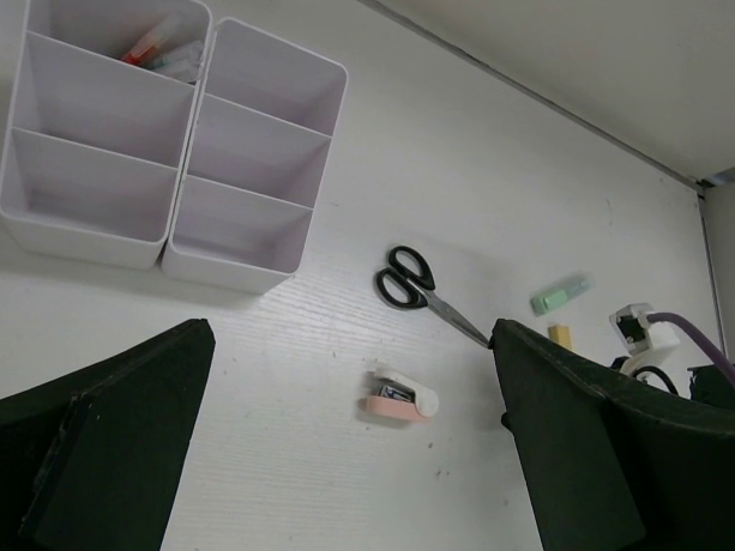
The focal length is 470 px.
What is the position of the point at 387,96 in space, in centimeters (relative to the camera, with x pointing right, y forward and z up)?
(2.3, 53.9, 20.6)

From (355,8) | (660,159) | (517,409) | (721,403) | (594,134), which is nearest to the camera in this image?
(517,409)

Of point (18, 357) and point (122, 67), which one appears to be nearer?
point (122, 67)

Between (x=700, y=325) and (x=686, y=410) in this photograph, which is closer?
(x=686, y=410)

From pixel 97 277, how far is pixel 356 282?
0.220 metres

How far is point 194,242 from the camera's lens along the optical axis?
387 millimetres

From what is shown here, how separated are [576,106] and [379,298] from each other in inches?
19.55

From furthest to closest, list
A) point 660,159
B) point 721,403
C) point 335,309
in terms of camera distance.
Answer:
point 660,159 → point 335,309 → point 721,403

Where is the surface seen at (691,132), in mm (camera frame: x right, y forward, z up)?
(523, 747, 231)

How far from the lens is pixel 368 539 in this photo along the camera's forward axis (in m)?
0.398

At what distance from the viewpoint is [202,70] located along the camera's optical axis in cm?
30.0

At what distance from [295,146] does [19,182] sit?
18.4cm

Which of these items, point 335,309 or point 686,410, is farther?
point 335,309

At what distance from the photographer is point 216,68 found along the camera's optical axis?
34.4 centimetres

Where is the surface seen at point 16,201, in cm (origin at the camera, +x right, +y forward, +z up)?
(-22.8, 30.3, 4.8)

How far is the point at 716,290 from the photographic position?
79.9 centimetres

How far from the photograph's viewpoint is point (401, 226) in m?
0.500

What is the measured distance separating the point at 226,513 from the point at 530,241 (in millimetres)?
454

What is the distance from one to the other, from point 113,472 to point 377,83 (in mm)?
517

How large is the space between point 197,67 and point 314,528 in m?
0.356

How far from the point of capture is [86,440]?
3.34 inches

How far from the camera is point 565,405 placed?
96 millimetres

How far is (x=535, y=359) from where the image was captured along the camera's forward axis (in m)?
0.113
